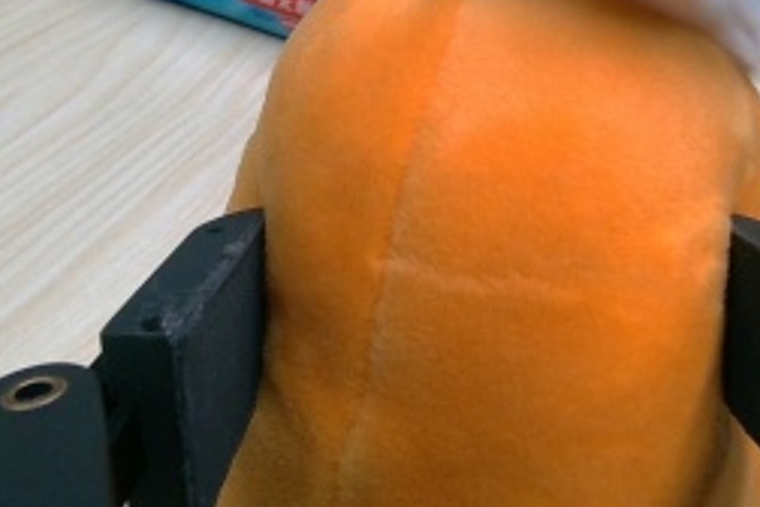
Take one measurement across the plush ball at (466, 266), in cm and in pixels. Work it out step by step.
Physical size ≈ 5.7 cm
Edges: (267, 255), (722, 281)
Size in the image = √((722 − 267)² + (281 − 255)²) = 456 px
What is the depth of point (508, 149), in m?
0.072
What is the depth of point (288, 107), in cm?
8.2
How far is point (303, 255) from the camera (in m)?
0.079
